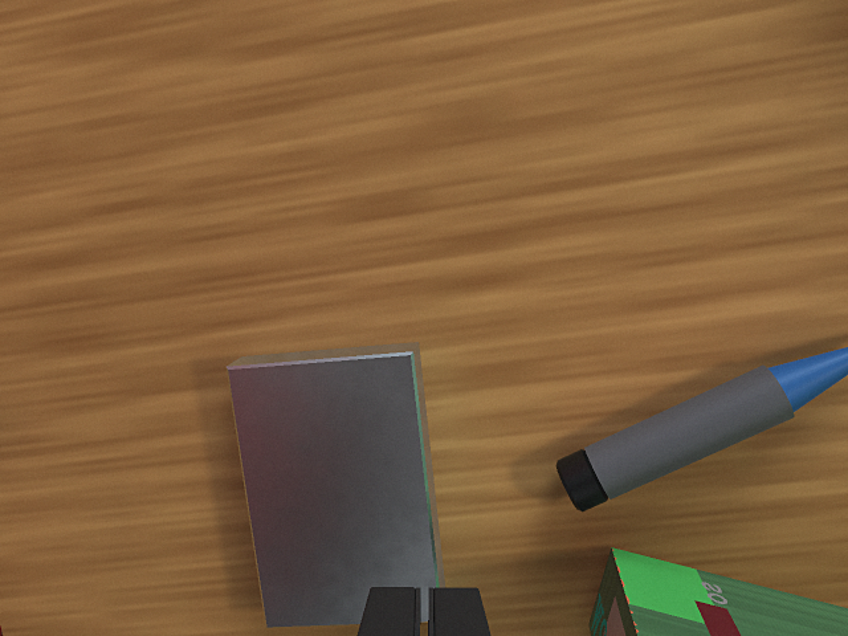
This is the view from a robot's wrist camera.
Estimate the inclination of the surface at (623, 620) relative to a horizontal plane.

90 degrees

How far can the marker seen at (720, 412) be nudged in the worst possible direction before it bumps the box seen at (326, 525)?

1.4 inches

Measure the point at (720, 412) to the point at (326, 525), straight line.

4.5 inches

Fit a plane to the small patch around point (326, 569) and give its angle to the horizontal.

0 degrees

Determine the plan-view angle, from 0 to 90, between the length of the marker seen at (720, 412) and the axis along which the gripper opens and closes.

29 degrees

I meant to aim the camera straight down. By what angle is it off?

12 degrees

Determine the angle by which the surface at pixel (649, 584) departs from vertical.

0 degrees

